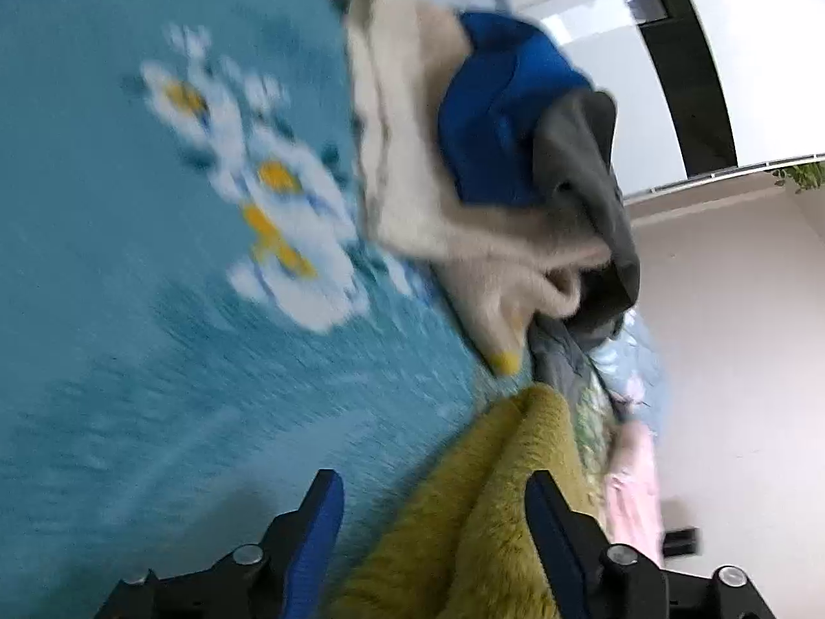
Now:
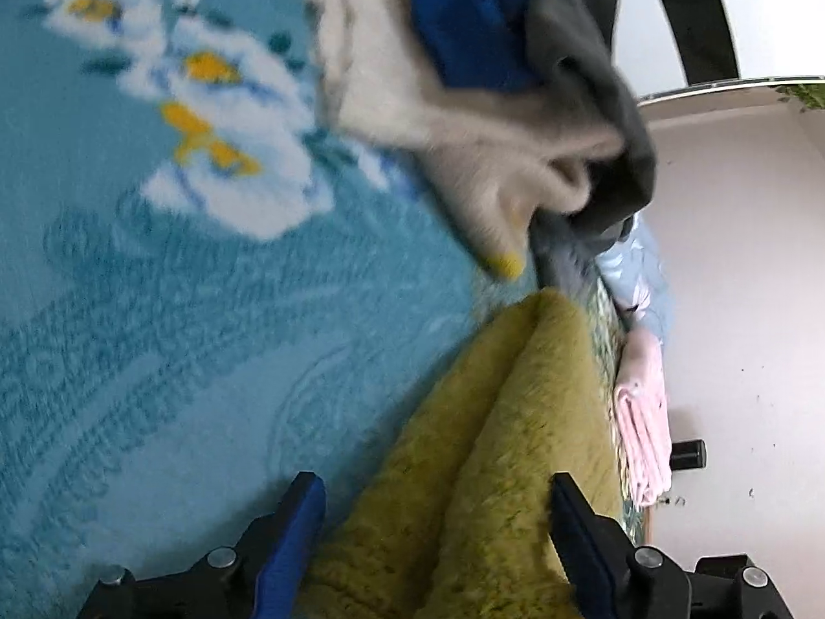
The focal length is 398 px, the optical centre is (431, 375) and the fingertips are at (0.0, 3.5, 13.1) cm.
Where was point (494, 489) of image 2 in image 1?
[493, 524]
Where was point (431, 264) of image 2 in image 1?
[442, 360]
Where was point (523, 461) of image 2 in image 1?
[515, 506]
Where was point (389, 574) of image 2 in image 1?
[407, 588]
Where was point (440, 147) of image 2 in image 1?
[455, 261]
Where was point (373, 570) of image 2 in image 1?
[395, 585]
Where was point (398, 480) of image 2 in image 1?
[413, 525]
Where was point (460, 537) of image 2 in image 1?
[472, 555]
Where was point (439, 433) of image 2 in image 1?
[445, 494]
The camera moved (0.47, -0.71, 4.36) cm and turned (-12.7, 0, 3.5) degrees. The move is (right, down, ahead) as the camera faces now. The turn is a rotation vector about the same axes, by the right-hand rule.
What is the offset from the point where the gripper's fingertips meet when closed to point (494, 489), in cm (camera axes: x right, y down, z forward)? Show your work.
Same point in image 1: (493, 524)
Lens distortion: too large to triangulate
Depth by eye ≈ 11.8 cm
Right of the camera = (x - centre x) × depth / focal length = (494 - 431) × 11.8 / 398 = 1.9 cm
Down from the camera = (y - centre y) × depth / focal length = (489 - 375) × 11.8 / 398 = 3.4 cm
From the fingertips = (right, down, depth) - fingertips = (1.9, 3.4, 11.8) - (0.0, 3.5, 13.1) = (1.9, -0.1, -1.3) cm
Would the fingertips close on that exact spot? yes
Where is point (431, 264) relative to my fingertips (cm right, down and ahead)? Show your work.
Same point in image 1: (442, 360)
Lens distortion: small
With the camera's turn undone = (442, 360) rotated by (12.7, 0, -3.5) degrees = (439, 269)
Shift in x = 439 - 431 = 8 px, too small to triangulate
Depth by eye ≈ 22.4 cm
Right of the camera ≈ 0.0 cm
Down from the camera ≈ -6.4 cm
From the fingertips = (right, down, depth) - fingertips = (0.0, -6.4, 22.4) - (0.0, 3.5, 13.1) = (0.0, -9.9, 9.3) cm
Would the fingertips close on that exact spot? no
